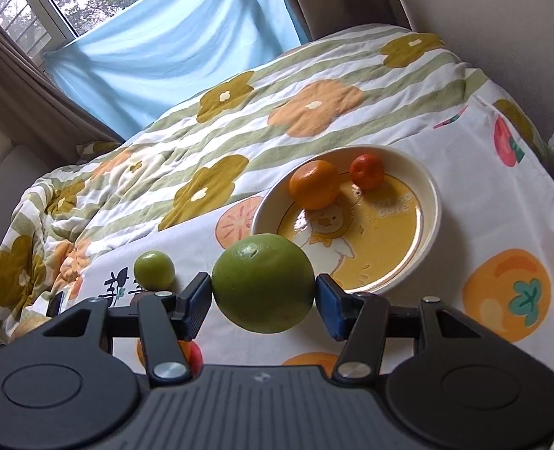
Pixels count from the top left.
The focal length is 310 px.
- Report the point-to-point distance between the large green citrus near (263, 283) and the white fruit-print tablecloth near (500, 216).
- Looks like 26.5 cm.
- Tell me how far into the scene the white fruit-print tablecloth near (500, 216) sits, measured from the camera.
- The camera is 25.5 cm from the white fruit-print tablecloth near (500, 216).
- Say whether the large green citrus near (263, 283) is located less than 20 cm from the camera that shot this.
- yes
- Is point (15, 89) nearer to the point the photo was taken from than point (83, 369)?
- no
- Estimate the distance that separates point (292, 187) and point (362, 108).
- About 54.4 cm.
